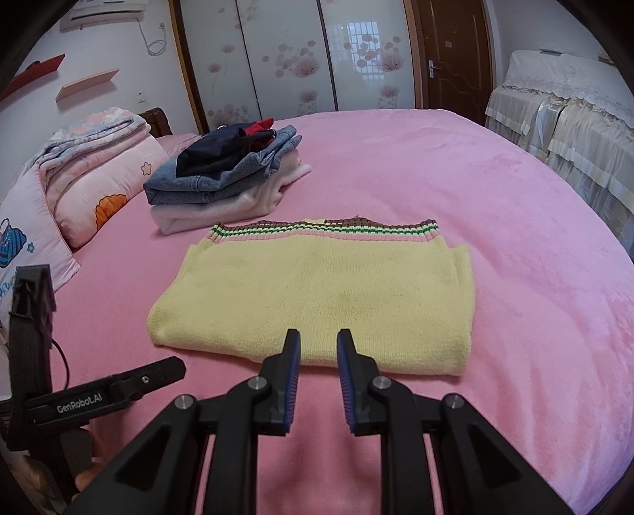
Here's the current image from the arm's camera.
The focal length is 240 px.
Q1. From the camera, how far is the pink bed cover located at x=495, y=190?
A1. 346 millimeters or so.

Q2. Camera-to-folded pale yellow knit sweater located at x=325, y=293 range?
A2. Roughly 231 millimeters from the viewpoint.

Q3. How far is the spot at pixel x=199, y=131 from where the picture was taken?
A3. Maybe 1998 millimeters.

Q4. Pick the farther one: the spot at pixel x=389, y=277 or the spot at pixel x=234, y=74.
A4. The spot at pixel x=234, y=74 is further away.

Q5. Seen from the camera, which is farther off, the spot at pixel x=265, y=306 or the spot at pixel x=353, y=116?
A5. Looks like the spot at pixel x=353, y=116.

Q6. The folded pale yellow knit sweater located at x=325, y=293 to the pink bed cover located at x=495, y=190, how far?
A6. 385 millimeters

